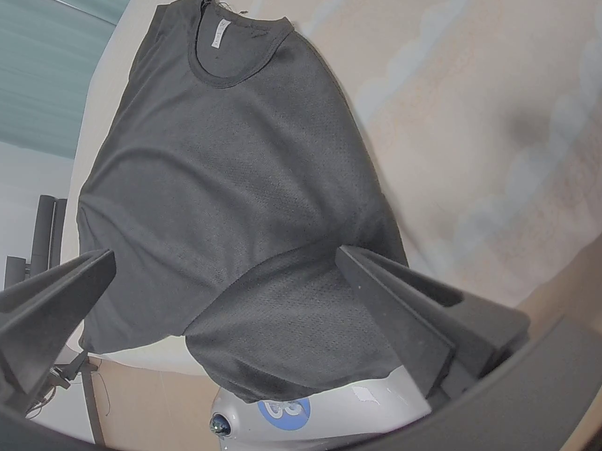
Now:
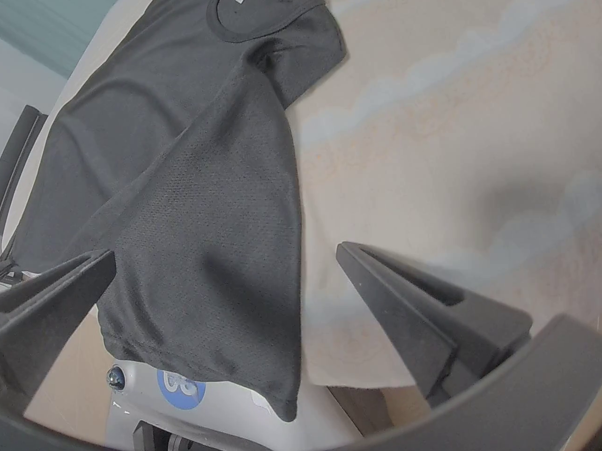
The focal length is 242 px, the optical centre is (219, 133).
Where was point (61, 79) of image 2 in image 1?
[67, 161]
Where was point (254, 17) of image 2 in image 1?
[236, 58]
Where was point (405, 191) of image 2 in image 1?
[420, 170]
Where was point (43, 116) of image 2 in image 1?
[61, 201]
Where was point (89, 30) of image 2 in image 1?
[77, 107]
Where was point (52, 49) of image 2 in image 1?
[48, 135]
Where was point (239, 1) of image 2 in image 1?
[216, 46]
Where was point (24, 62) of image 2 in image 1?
[25, 156]
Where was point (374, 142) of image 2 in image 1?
[381, 139]
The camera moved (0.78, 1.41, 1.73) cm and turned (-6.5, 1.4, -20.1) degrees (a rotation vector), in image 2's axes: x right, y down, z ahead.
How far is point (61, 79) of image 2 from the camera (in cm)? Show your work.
In image 1: (67, 161)
Lens distortion: too large to triangulate
Estimated depth ≈ 232.6 cm
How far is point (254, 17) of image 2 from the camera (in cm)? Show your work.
In image 1: (236, 58)
Lens distortion: too large to triangulate
Estimated depth ≈ 19.3 cm
